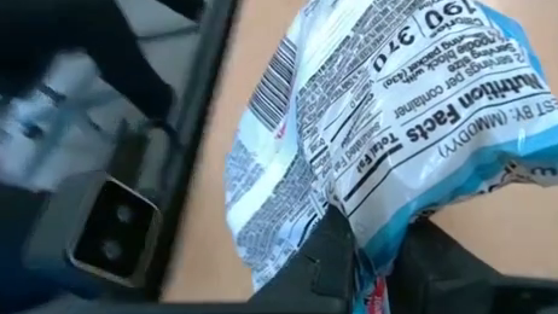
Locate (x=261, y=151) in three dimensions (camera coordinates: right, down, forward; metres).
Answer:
(-0.006, -0.002, 0.141)

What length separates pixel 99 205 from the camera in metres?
0.182

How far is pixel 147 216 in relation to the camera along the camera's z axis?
206 mm

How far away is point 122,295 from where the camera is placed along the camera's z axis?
196mm

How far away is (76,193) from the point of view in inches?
7.13

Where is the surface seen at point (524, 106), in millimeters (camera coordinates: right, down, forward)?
(49, -10, 73)

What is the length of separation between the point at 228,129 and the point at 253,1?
133 mm

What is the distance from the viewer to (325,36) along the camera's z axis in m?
0.118

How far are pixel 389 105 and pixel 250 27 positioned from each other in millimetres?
243

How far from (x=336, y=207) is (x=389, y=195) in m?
0.018

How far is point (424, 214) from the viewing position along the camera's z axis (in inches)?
3.26

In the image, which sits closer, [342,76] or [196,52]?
[342,76]

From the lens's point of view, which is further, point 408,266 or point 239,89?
point 239,89

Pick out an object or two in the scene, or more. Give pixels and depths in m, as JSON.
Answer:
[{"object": "packet", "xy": [404, 109], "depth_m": 0.086}]

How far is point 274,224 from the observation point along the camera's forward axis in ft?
0.415

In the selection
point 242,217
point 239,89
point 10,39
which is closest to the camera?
point 242,217

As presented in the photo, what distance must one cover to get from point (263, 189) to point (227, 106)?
0.143 m

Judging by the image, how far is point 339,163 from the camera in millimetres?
98
